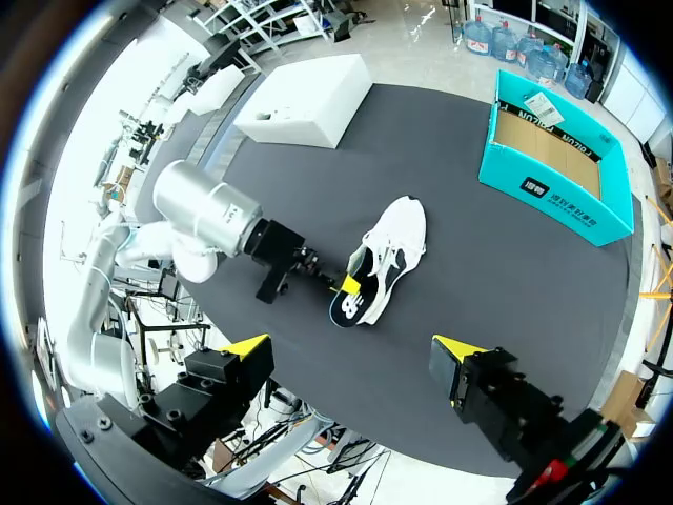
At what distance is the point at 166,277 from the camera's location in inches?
54.48

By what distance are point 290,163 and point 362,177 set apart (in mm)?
253

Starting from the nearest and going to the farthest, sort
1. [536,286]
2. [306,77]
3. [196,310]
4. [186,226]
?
[186,226], [536,286], [306,77], [196,310]

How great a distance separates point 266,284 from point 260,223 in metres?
0.092

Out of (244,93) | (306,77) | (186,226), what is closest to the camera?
(186,226)

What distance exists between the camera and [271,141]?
2.185 feet

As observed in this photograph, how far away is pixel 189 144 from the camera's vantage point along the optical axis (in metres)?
1.007

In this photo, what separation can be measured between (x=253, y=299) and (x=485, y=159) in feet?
2.234

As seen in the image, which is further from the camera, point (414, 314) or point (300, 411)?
point (300, 411)

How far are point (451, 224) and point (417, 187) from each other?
117 mm

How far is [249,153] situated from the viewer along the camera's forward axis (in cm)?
71.5

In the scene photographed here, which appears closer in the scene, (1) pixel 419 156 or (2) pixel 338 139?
(1) pixel 419 156

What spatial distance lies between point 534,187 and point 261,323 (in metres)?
0.756

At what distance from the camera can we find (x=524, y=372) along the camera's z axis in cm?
33.5

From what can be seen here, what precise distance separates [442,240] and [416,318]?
6.90 inches

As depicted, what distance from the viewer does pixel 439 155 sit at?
47.5 cm

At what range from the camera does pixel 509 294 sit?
1.250 feet

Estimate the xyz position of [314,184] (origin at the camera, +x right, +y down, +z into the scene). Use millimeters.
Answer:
(-103, -205, 579)

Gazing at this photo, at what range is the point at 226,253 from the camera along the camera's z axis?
0.976 feet

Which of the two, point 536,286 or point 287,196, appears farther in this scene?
point 287,196

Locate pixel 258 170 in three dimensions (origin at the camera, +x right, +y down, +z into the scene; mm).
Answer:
(-327, -306, 675)

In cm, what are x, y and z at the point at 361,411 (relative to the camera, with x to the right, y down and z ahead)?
(2.2, 37.2, 44.4)

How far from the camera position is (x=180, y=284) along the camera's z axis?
149.1 cm
